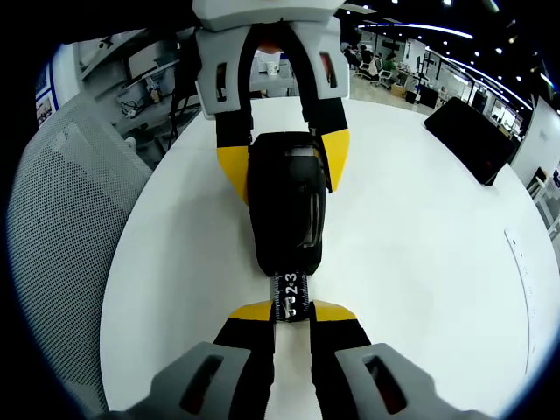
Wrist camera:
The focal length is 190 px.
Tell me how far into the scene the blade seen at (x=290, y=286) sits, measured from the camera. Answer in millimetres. About 120 mm from the camera.
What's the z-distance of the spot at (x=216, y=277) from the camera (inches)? Somewhere near 5.5 in.
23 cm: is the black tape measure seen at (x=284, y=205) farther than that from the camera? No
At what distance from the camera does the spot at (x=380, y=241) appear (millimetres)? 154 mm.
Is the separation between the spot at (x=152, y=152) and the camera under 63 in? Yes
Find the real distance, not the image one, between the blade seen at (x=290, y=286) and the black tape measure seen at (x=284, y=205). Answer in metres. 0.059 m
